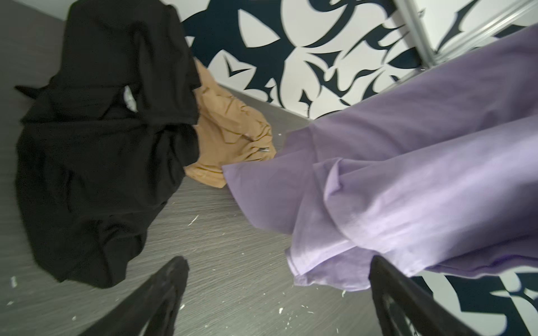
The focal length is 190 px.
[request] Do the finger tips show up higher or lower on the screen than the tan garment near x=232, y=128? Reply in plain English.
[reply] In the frame, the finger tips appear lower than the tan garment near x=232, y=128.
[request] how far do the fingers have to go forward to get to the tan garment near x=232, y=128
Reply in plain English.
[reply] Along the tool axis, the tan garment near x=232, y=128 sits beyond the tool tip by 37.9 cm.
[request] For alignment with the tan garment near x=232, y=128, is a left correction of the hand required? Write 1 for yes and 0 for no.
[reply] 1
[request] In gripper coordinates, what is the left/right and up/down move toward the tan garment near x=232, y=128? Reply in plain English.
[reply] The in-plane displacement from the gripper axis to the tan garment near x=232, y=128 amounts to 9.6 cm to the left and 5.0 cm down.
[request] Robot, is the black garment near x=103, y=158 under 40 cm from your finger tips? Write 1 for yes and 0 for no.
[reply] 1
